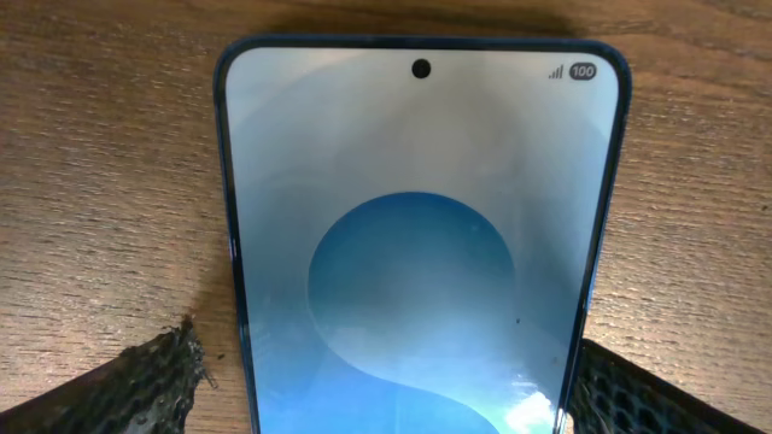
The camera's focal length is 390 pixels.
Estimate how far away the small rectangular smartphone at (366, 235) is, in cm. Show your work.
True size ≈ 7.5 cm
Edges: (230, 235), (601, 235)
Size in the image = 601 - 230 = 371 px
Depth = focal length * true size / size in the image = 390 * 7.5 / 371 = 7.9 cm
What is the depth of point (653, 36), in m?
0.08
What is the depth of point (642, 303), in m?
0.10
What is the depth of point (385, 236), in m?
0.08
